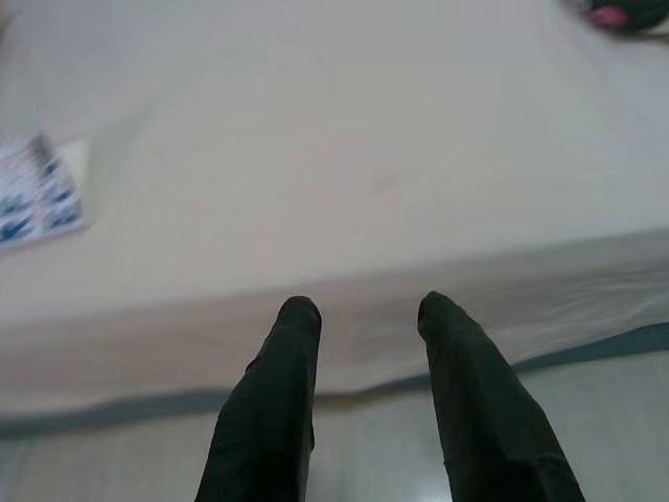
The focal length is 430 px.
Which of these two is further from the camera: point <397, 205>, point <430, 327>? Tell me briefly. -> Probably point <397, 205>.
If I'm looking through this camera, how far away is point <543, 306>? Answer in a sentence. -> It's 0.459 meters away.
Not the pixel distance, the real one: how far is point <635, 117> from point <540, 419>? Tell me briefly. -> Roughly 0.479 meters.
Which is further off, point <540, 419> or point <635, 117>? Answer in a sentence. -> Point <635, 117> is further.
